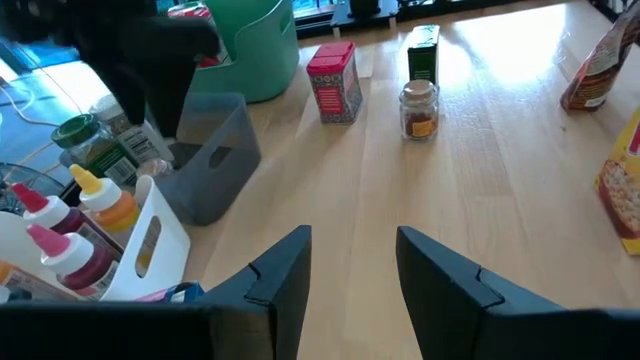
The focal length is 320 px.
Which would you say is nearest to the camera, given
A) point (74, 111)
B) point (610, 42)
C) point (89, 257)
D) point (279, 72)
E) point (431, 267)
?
point (431, 267)

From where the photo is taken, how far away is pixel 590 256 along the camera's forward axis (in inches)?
9.32

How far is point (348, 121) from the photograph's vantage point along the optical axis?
0.42 m

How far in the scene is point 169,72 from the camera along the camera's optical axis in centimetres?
26.1

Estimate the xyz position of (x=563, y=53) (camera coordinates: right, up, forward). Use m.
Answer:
(0.315, 0.170, 0.419)

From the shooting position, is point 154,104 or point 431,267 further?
point 154,104

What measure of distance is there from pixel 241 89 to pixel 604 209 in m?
0.45

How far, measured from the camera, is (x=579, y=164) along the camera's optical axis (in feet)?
0.97

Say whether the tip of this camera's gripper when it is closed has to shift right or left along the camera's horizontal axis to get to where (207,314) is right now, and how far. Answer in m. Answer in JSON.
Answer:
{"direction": "left", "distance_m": 0.023}

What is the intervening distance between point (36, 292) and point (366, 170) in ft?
0.99

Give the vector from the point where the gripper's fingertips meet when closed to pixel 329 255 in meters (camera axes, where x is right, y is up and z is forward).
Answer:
(-0.004, -0.045, 0.180)

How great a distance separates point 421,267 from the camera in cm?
8.3

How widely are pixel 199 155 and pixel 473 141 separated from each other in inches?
11.13

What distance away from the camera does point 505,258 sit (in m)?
0.25

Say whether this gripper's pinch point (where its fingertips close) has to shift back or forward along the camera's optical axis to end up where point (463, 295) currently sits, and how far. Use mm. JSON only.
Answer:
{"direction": "back", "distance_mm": 46}

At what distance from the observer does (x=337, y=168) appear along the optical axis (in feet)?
1.20

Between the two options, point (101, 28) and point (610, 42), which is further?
point (610, 42)

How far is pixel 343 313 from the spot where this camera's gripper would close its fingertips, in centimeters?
16.3

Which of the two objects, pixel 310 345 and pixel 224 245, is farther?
pixel 224 245

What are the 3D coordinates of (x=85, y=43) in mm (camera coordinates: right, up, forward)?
(-184, 109, 248)

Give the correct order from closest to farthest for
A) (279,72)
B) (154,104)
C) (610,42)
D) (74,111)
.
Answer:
(154,104) → (610,42) → (279,72) → (74,111)

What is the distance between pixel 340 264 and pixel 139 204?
0.647 feet

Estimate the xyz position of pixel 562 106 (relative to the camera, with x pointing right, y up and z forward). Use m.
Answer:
(0.262, 0.084, 0.351)

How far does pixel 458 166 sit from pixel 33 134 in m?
3.60

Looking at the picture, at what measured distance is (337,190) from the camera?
0.34m

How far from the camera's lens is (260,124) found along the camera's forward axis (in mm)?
469

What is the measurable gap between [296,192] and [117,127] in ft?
0.71
